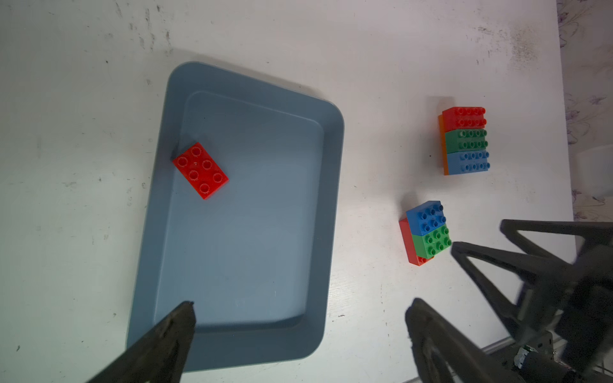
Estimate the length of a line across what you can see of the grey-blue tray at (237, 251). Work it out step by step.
Actual size ≈ 18.8 cm
Edges: (147, 209), (332, 238)
Size in the image = √((332 − 147)² + (238 − 209)²) = 187 px
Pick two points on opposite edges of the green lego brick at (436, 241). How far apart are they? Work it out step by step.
Actual size ≈ 5.2 cm
Edges: (414, 248), (449, 238)
Size in the image = √((449 − 414)² + (248 − 238)²) = 36 px
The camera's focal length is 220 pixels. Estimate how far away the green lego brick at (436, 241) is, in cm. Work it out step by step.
Depth = focal length × actual size ÷ size in the image = 220 × 5.2 ÷ 36 = 31.8 cm
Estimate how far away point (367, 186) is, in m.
0.311
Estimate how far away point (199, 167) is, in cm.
22.0
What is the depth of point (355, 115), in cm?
30.9
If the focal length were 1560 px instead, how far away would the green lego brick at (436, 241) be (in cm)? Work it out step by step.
Depth = focal length × actual size ÷ size in the image = 1560 × 5.2 ÷ 36 = 225.3 cm
